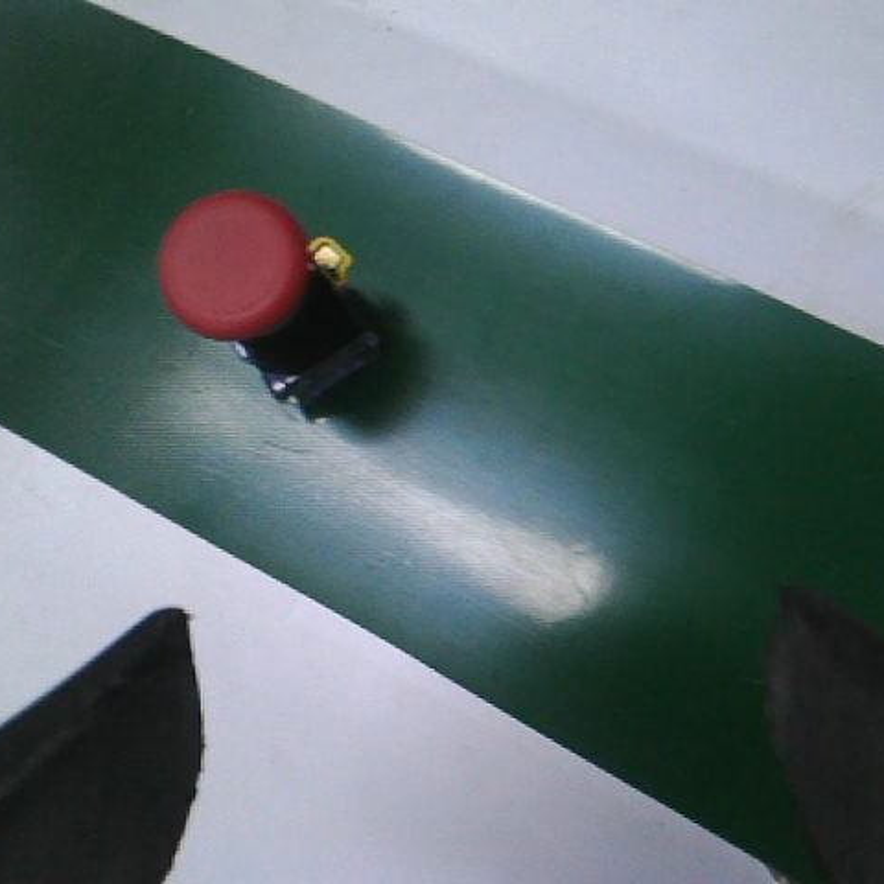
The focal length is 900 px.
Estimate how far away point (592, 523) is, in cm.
26.6
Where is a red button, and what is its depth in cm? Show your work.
Position in the image: (232, 262)
Endpoints: (159, 266), (308, 266)
Apparent size = 308 − 159 = 149 px
True size ≈ 3.3 cm
Distance = focal length × true size / apparent size = 900 × 3.3 / 149 = 19.9 cm
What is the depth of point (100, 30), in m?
0.32
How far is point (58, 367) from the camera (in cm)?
29.5
